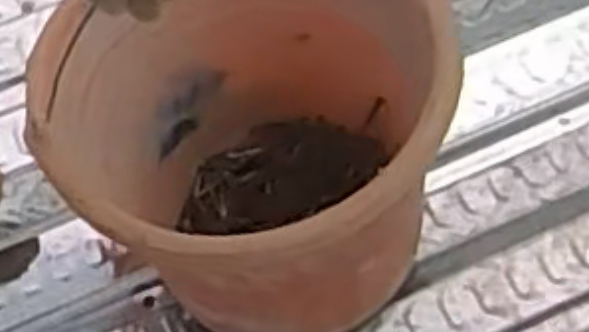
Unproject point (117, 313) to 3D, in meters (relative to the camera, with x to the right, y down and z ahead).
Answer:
(-0.130, 0.108, 0.838)

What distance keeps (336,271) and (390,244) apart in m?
0.037

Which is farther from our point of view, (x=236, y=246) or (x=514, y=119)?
(x=514, y=119)

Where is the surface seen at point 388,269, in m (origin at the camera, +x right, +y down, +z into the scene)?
(0.059, 0.065, 0.723)

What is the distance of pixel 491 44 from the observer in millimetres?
930

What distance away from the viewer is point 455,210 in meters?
0.884

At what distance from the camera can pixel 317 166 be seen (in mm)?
850

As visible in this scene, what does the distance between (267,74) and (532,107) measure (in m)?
0.224

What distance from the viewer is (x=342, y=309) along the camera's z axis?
2.395 feet

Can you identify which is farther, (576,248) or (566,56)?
(566,56)

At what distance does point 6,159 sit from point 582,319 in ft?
1.415

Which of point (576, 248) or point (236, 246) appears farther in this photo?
point (576, 248)

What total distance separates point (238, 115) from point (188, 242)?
246 mm

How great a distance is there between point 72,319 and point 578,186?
0.397 meters

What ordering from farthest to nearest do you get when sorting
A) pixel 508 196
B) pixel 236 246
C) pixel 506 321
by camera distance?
1. pixel 508 196
2. pixel 506 321
3. pixel 236 246

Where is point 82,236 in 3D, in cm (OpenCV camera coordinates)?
(-16.2, 5.3, 86.3)

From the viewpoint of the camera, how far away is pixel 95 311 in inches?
33.06

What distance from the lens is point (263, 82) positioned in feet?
2.749

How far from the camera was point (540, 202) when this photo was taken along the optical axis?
0.882 meters

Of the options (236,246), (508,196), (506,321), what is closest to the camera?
(236,246)

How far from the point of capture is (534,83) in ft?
3.030

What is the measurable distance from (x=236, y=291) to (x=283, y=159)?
19.2 centimetres

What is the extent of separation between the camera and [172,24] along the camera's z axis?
2.657ft
